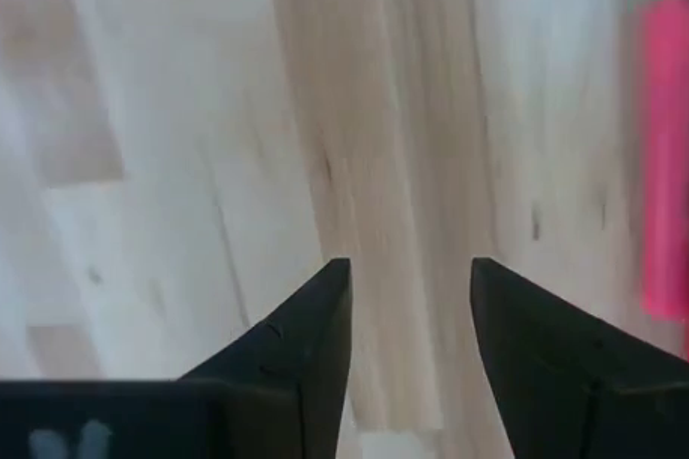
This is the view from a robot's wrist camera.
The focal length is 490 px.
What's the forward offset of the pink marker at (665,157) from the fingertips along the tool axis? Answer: ~2.8 in
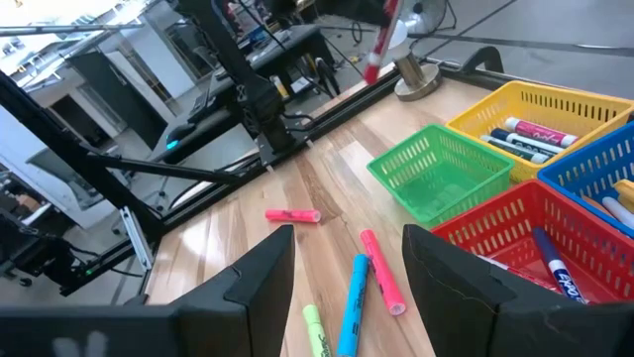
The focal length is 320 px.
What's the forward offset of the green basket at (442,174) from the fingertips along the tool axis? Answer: ~12.7 in
